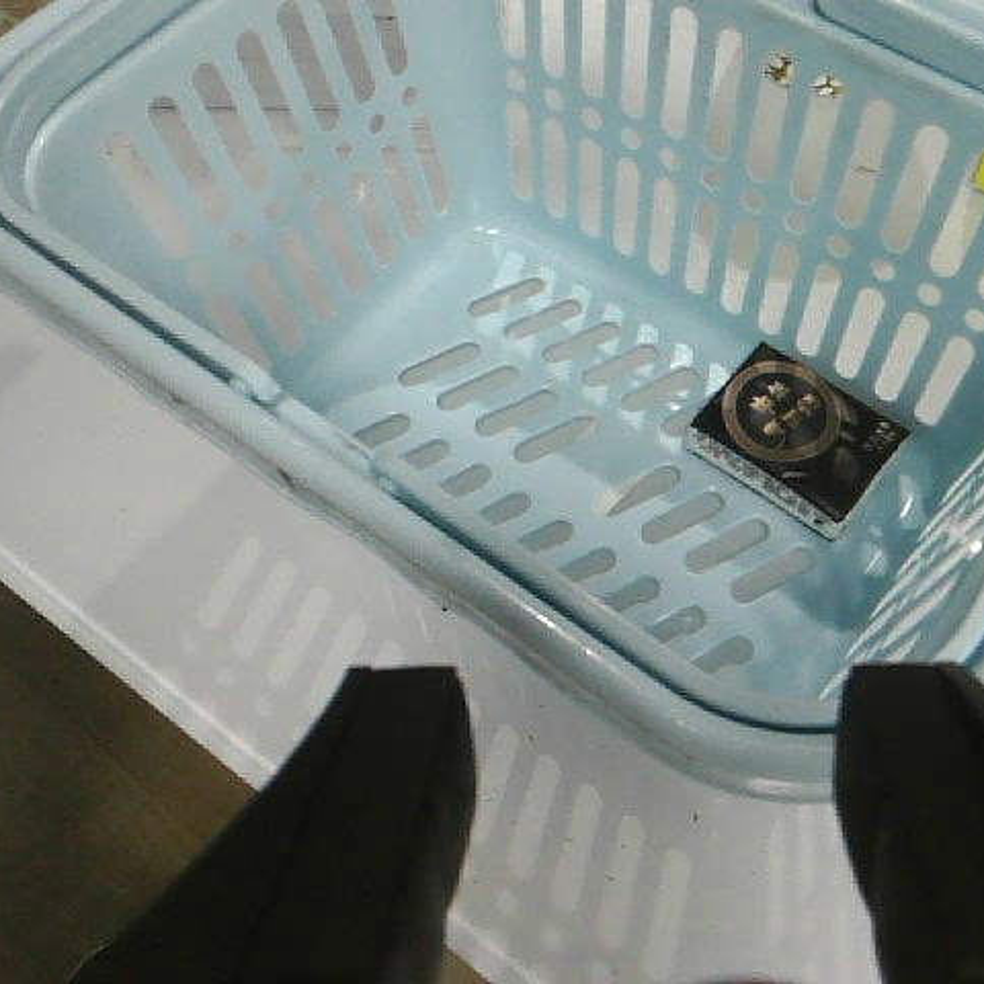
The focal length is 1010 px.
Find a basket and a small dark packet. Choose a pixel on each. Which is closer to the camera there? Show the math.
Basket: pixel (447, 255), depth ≈ 47.5 cm
Small dark packet: pixel (786, 431), depth ≈ 40.9 cm
Depths: 40.9 < 47.5
Closer: small dark packet
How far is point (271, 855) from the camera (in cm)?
8.3
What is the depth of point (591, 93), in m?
0.396
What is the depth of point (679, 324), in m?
0.458
